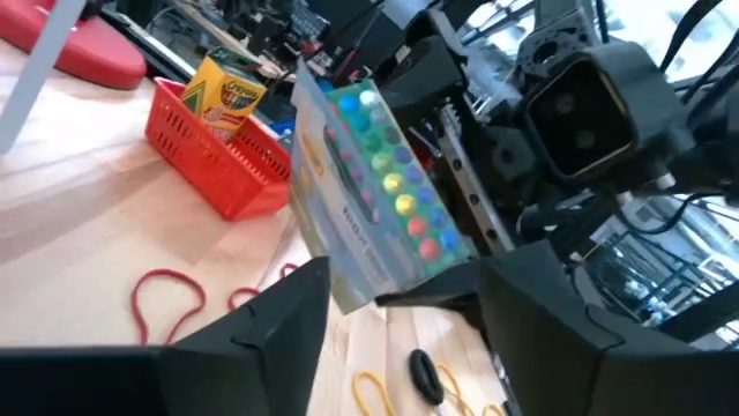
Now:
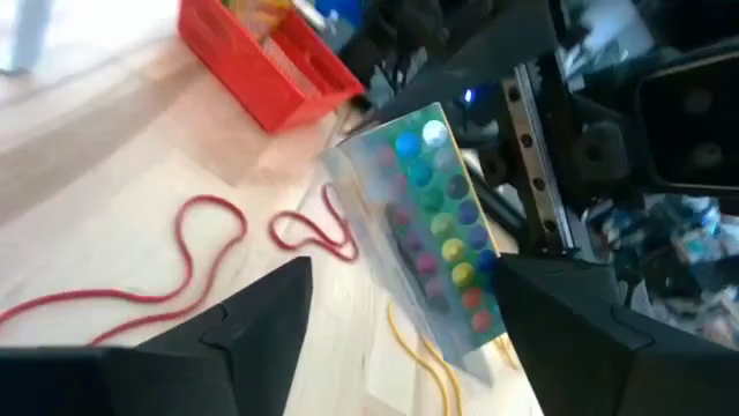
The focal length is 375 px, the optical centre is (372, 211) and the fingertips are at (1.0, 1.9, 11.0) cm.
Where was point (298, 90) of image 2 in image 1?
[256, 177]
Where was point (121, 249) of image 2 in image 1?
[76, 312]
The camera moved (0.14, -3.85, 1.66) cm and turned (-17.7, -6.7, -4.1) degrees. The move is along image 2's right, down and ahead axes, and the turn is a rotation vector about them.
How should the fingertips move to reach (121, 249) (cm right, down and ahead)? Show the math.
Match in image 1: (76, 312)
Lens distortion: small
Without the rotation = (76, 312) rotated by (17.7, 6.7, 4.1) degrees = (146, 173)
Disparity in y = 173 − 249 = -76 px
Pixels from centre = 173 − 211 = -38 px
Depth = (focal length × move down − pixels from centre × move ahead) ÷ disparity = (375 × (-3.85) − (-38) × 1.66) ÷ (-76) = (-1443.75 − (-63.08)) ÷ (-76) = -1380.67 ÷ (-76) = 18.2 cm
Right of the camera = (x − centre x) × depth ÷ focal length = (121 − 372) × 18.2 ÷ 375 = -12.2 cm
Down from the camera = (y − centre y) × depth ÷ focal length = (249 − 211) × 18.2 ÷ 375 = 1.8 cm
Offset = (right, down, depth) − fingertips = (-12.2, 1.8, 18.2) − (1.0, 1.9, 11.0) = (-13.2, -0.1, 7.2) cm
Would the fingertips close on that exact spot? no
